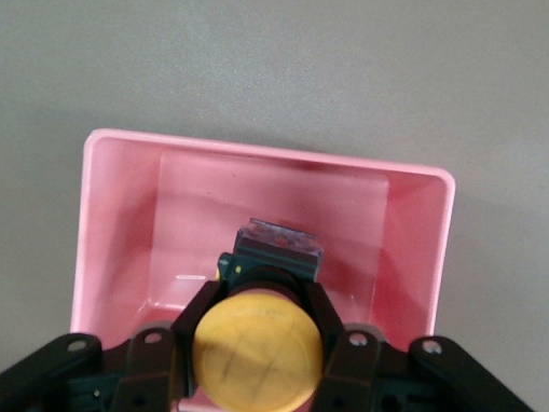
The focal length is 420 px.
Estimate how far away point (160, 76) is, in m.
0.226
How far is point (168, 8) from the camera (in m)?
0.224
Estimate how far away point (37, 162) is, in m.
0.228
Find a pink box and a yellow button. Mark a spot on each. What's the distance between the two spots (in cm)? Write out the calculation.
Pink box: pixel (167, 201), depth ≈ 22.7 cm
Yellow button: pixel (259, 344), depth ≈ 11.9 cm
Difference in the image plane ≈ 6.6 cm
Depth difference = 22.7 - 11.9 = 10.8 cm
Straight-line distance = sqrt(difference in the image plane^2 + depth difference^2) = sqrt(6.6^2 + 10.8^2) = 12.7 cm
